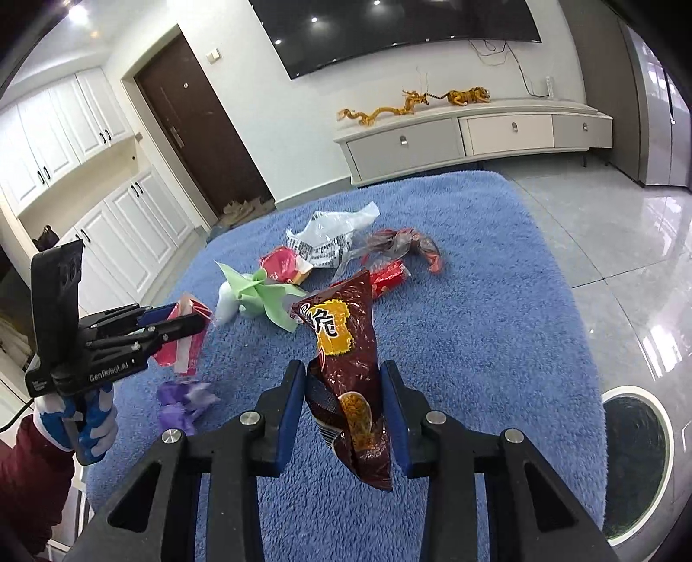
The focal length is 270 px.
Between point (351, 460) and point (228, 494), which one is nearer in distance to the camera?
point (228, 494)

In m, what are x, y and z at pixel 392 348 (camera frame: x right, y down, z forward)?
(0.038, 0.036, 0.197)

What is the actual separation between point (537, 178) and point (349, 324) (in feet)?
5.070

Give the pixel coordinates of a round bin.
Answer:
[636,466]

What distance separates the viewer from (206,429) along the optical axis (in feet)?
0.672

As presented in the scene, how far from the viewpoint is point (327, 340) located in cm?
11.2

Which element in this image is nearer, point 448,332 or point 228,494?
point 228,494

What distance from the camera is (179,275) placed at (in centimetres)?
190.8

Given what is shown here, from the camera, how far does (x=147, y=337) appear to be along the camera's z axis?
15.9 centimetres

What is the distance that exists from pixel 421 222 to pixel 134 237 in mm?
2267

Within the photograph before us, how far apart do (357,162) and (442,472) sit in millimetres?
1386

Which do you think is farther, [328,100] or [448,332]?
[328,100]

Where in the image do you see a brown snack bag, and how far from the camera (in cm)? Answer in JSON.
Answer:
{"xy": [346, 359], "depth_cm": 10.8}

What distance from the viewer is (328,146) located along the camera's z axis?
4.653 feet

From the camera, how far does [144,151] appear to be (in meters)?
1.676

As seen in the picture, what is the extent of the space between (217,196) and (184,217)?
39.3 cm

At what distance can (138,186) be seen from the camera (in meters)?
1.645

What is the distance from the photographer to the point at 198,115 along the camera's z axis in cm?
166.1

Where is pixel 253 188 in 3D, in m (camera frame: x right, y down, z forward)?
(-0.812, -1.038, 2.201)
